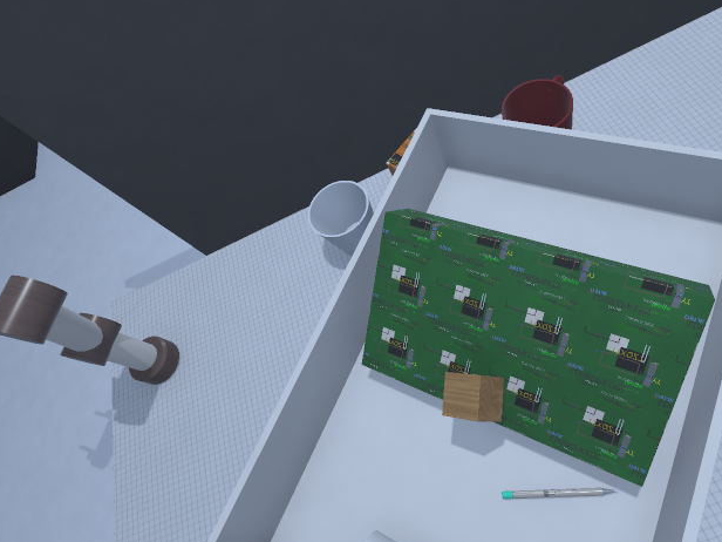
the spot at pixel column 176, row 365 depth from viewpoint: 29.6 in
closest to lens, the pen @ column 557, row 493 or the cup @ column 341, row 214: the pen
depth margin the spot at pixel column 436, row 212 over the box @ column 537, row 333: 9.2 in
